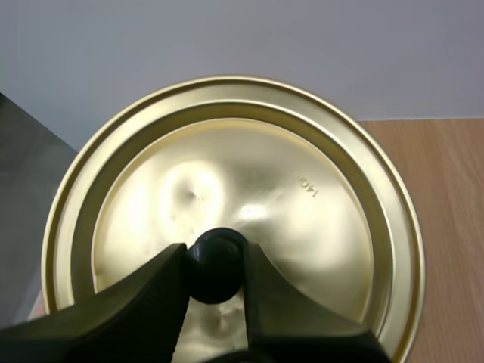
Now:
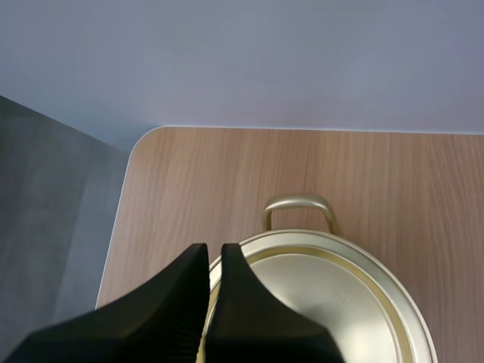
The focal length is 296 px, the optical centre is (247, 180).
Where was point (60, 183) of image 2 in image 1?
[25, 236]
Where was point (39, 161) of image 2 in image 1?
[7, 215]
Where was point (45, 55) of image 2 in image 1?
[50, 41]
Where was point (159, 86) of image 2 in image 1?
[137, 75]
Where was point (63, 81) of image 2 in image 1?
[58, 71]
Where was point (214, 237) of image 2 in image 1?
hidden
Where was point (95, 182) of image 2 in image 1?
hidden
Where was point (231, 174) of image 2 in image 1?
hidden
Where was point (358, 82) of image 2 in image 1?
[283, 65]
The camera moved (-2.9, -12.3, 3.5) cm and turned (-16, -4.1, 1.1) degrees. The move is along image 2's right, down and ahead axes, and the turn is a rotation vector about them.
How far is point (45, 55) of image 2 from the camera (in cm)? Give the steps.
Match in image 1: (50, 41)
Lens distortion: small
With the camera's turn undone = (50, 41) rotated by (16, 4.1, -1.1) degrees = (42, -63)
Disparity in y = -63 - 55 = -118 px
Pixels from centre = -63 - 180 = -243 px
Depth = (focal length * move down - pixels from centre * move ahead) / disparity = (296 * (-12.3) - (-243) * 3.5) / (-118) = (-3640.8 - (-850.5)) / (-118) = -2790.3 / (-118) = 23.6 cm
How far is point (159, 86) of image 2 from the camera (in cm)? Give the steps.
Match in image 1: (137, 75)
Lens distortion: small
With the camera's turn undone = (137, 75) rotated by (16, 4.1, -1.1) degrees = (143, -24)
Disparity in y = -24 - 86 = -110 px
Pixels from centre = -24 - 180 = -204 px
Depth = (focal length * move down - pixels from centre * move ahead) / disparity = (296 * (-12.3) - (-204) * 3.5) / (-110) = (-3640.8 - (-714)) / (-110) = -2926.8 / (-110) = 26.6 cm
